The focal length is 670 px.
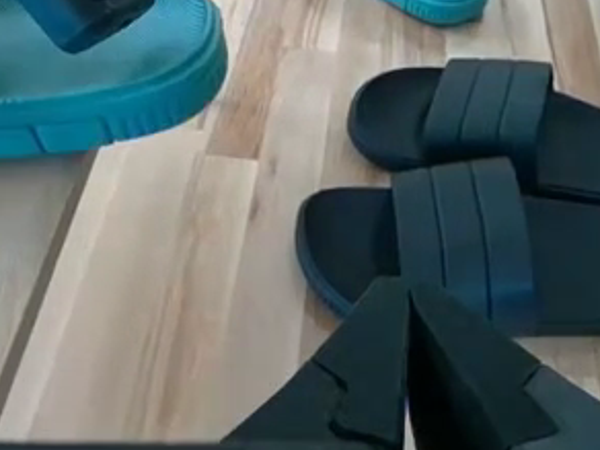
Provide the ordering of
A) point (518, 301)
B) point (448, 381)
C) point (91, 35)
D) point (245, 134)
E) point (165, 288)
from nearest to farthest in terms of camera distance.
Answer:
point (448, 381)
point (91, 35)
point (518, 301)
point (165, 288)
point (245, 134)

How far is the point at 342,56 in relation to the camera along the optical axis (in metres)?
0.514

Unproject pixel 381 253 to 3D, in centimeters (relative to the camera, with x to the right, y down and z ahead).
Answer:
(4.9, 1.7, 39.1)

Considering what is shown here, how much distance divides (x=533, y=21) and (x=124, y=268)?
0.389m

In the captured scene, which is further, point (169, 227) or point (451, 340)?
point (169, 227)

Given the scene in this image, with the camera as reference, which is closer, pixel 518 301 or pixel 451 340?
pixel 451 340

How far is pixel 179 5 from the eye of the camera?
11.94 inches

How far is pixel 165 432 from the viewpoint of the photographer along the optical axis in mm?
355

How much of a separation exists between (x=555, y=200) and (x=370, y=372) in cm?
38.6

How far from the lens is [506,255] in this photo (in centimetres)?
34.9

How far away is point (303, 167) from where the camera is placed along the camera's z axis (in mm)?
451

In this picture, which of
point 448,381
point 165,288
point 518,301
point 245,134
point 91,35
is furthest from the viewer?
point 245,134

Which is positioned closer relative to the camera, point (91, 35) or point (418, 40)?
point (91, 35)

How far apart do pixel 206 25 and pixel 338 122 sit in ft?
0.638

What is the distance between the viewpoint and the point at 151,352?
379mm

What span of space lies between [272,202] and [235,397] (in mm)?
129

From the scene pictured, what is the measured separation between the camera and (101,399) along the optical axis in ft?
1.196

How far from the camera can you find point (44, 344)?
380 mm

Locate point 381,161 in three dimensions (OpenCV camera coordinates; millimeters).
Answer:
(55, -43, 442)

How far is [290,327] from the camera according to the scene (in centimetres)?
38.8

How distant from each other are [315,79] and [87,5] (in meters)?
0.255

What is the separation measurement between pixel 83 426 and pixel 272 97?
0.253 metres

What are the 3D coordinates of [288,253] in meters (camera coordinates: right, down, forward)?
(-0.006, 0.017, 0.414)
